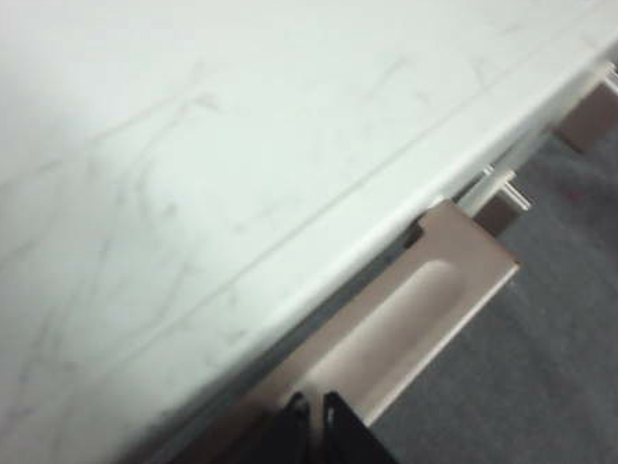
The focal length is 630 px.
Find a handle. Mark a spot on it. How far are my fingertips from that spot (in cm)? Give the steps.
Where the fingertips would meet: pixel (321, 413), depth: about 12.3 cm
Handle: pixel (417, 331), depth: about 14.4 cm
Ahead = object depth - fingertip depth = 14.4 - 12.3 = 2.1 cm
Right of the fingertips: about 2.2 cm
Down from the fingertips: about -1.4 cm
Distance = sqrt(ahead^2 + right^2 + down^2) = sqrt(2.1^2 + 2.2^2 + (-1.4)^2) = 3.3 cm
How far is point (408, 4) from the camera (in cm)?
17.2
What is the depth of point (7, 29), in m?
0.139
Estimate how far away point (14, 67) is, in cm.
13.5
